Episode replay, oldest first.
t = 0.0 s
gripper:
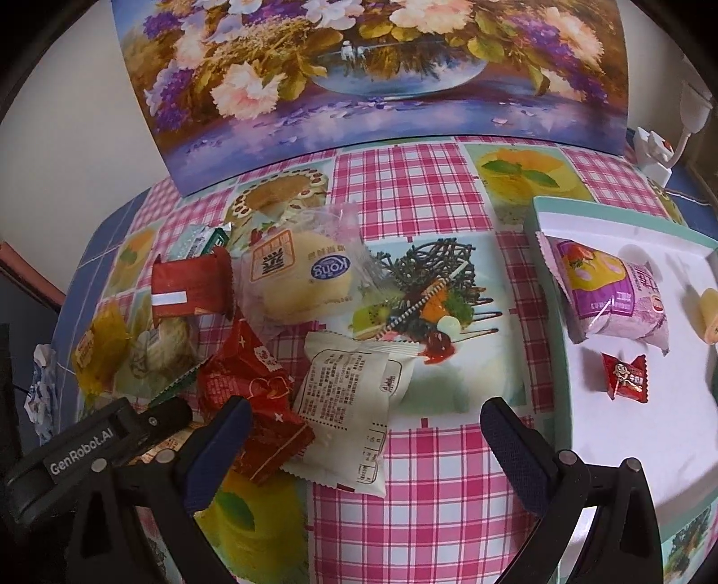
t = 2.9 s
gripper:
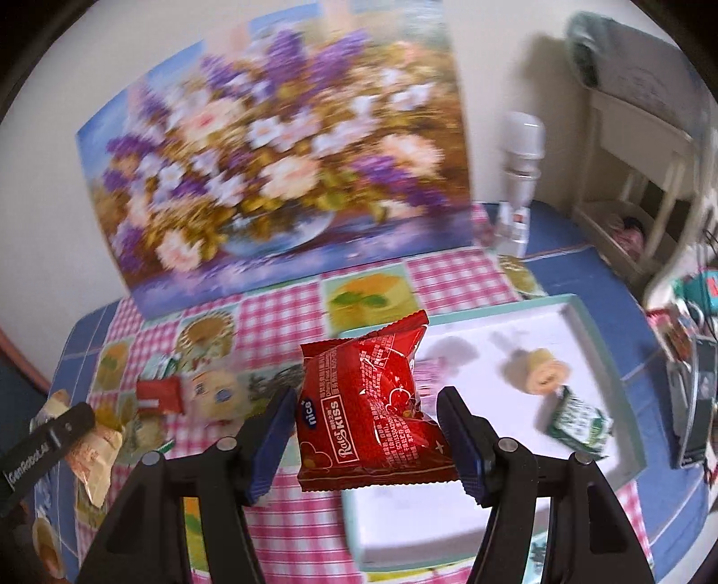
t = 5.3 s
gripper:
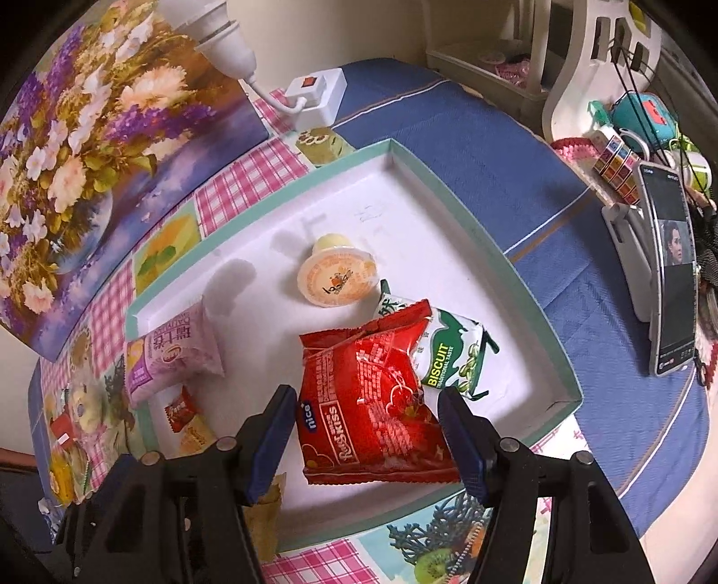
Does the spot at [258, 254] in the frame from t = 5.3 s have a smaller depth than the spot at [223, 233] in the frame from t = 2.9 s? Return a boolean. true
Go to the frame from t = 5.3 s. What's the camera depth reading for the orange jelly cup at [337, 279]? about 161 mm
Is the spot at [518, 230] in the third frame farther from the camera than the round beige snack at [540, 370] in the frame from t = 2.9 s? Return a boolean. false
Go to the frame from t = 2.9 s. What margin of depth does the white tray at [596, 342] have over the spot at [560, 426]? about 44 mm
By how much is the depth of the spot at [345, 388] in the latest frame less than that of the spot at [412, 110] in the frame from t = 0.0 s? 111 mm
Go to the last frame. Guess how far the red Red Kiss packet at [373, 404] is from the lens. about 97 mm
